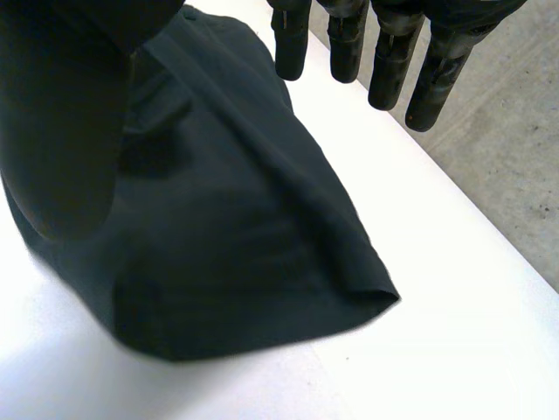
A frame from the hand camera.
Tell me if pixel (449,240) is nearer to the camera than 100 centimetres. Yes.
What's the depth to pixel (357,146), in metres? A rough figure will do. 0.56 metres.
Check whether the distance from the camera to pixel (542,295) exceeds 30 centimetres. Yes.
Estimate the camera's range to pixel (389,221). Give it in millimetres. 477 millimetres.
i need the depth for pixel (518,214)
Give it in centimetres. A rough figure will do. 59 centimetres.
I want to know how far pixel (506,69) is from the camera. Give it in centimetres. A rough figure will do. 58 centimetres.
